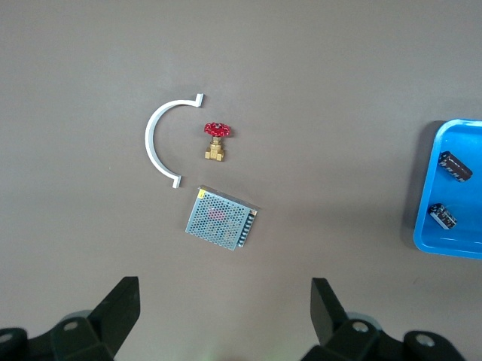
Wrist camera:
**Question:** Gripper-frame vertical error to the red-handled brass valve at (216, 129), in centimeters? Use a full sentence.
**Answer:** The up/down move of the end effector in its own frame that lines it up with the red-handled brass valve at (216, 129) is 13.0 centimeters up.

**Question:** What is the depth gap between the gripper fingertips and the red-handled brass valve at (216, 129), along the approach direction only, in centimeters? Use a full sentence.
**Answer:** The approach-axis offset between the TCP and the red-handled brass valve at (216, 129) is 41.0 centimeters.

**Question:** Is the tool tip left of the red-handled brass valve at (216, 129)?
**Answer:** no

